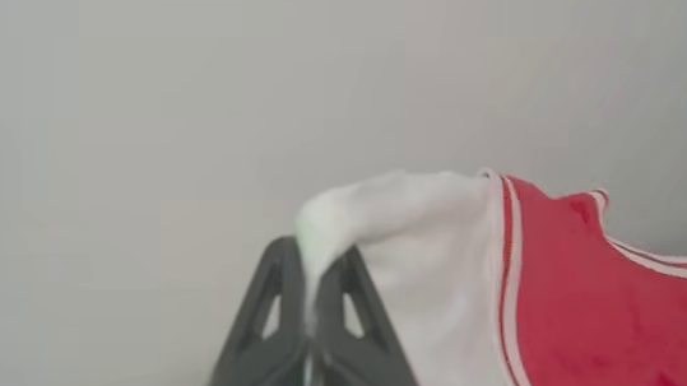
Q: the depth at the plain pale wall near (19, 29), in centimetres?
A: 30.3 centimetres.
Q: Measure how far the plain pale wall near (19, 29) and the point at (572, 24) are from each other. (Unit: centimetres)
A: 32.1 centimetres.
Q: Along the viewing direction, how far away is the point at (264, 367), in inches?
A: 3.0 inches.
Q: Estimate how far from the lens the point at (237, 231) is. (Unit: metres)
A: 0.418 metres.
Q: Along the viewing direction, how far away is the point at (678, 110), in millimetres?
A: 472 millimetres.
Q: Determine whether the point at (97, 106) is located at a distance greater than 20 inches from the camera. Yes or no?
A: No.
